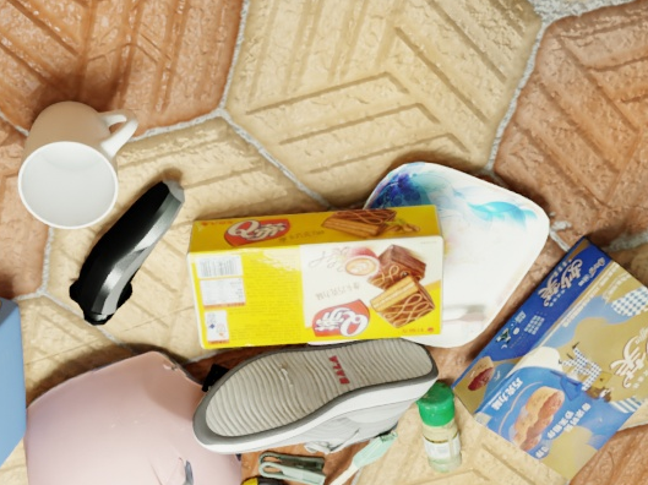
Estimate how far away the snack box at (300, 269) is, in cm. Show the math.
Edge pixels: (192, 287), (443, 269)
True size across the view: about 23.4 cm
Apparent size = sqrt((443 - 192)^2 + (287 - 269)^2) = 252 px
Focal length: about 1120 px
Depth = focal length * true size / apparent size = 1120 * 23.4 / 252 = 104.0 cm
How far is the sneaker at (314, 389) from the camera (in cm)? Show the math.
Edge pixels: (196, 409), (432, 386)
True size across the view: about 24.1 cm
Apparent size = sqrt((432 - 196)^2 + (409 - 386)^2) = 237 px
Depth = focal length * true size / apparent size = 1120 * 24.1 / 237 = 113.9 cm
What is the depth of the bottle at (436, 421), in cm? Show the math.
Edge pixels: (433, 384), (449, 471)
True size across the view: about 9.6 cm
Apparent size = sqrt((449 - 433)^2 + (471 - 384)^2) = 88 px
Depth = focal length * true size / apparent size = 1120 * 9.6 / 88 = 122.2 cm
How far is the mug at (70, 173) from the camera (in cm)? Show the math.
Edge pixels: (87, 105), (52, 227)
True size across the view: about 10.7 cm
Apparent size = sqrt((87 - 52)^2 + (227 - 105)^2) = 127 px
Depth = focal length * true size / apparent size = 1120 * 10.7 / 127 = 94.4 cm
